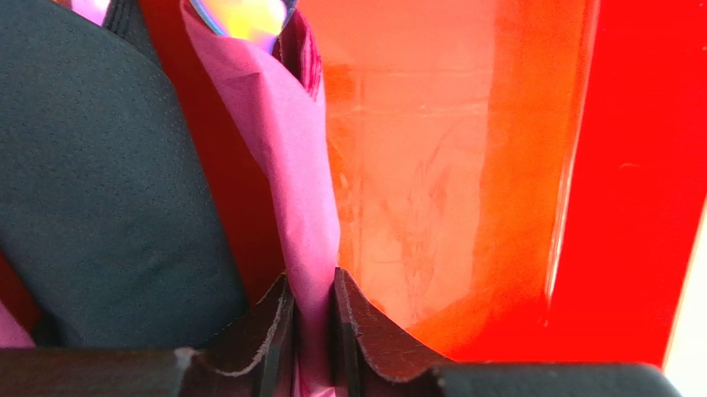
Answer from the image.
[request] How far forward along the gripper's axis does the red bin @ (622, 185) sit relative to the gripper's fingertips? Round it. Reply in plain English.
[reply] 0.11m in the pointing direction.
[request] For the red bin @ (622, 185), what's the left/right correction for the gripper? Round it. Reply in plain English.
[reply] Looks like 0.20m to the right.
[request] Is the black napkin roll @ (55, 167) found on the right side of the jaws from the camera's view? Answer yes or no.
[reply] no
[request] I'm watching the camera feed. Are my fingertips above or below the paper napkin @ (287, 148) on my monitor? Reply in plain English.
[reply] In the frame, the fingertips are below the paper napkin @ (287, 148).
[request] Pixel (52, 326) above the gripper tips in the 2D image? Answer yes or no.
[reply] No.
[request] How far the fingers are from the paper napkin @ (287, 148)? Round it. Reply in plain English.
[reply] My estimate: 0.06m.
